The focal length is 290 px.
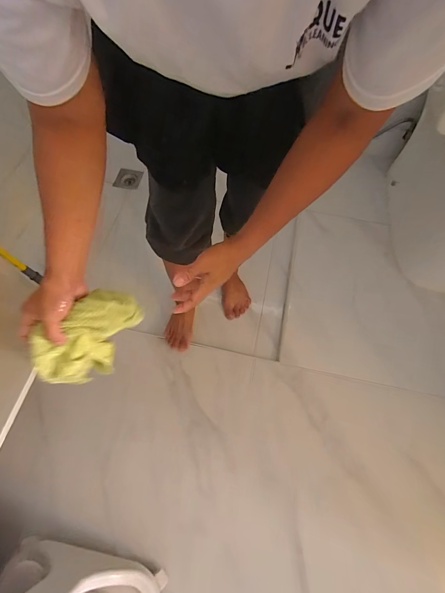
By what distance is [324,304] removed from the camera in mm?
1114

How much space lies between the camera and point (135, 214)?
1098mm

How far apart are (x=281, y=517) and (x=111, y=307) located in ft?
2.109

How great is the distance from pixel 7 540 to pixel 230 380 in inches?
24.19

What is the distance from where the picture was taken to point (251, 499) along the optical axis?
70.6 centimetres

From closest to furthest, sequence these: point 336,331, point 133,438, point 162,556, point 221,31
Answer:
point 221,31 < point 162,556 < point 133,438 < point 336,331

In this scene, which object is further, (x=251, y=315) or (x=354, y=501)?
(x=251, y=315)

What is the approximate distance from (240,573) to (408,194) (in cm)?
121.6

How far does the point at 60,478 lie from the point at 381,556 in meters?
0.741

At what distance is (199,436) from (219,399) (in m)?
0.107

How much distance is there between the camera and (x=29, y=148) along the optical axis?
941 mm

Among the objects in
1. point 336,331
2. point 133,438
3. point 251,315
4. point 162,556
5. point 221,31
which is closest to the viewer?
point 221,31

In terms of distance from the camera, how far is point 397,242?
1013 millimetres

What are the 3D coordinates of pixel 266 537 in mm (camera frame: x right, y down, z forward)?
(100, 554, 670)

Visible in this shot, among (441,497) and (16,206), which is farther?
(16,206)

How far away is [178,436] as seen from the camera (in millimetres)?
770

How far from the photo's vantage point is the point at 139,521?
2.215 ft

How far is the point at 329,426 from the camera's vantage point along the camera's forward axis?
752mm

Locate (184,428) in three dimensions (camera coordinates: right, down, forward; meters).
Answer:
(-0.100, 0.351, 0.777)

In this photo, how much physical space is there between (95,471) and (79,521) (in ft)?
0.326

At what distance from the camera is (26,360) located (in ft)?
2.186

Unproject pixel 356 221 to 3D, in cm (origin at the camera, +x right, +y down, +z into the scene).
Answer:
(53.2, -29.7, 115.8)

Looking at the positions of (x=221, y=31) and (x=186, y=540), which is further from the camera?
(x=186, y=540)
